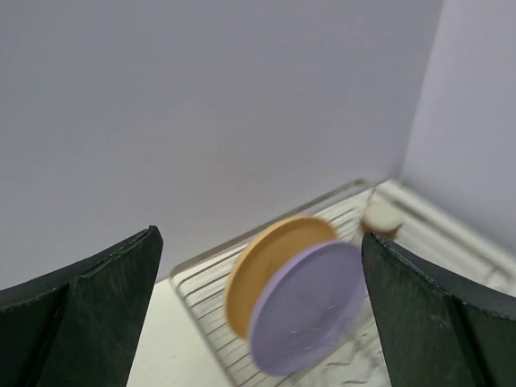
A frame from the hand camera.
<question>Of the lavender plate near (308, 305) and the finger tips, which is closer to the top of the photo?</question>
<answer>the finger tips</answer>
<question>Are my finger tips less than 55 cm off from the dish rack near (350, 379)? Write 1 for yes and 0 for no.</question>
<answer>1</answer>
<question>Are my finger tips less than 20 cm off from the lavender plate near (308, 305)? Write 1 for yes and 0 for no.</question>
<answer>0</answer>
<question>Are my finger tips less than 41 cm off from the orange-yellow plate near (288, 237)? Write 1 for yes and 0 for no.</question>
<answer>1</answer>
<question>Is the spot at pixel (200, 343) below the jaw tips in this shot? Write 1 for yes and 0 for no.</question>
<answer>1</answer>
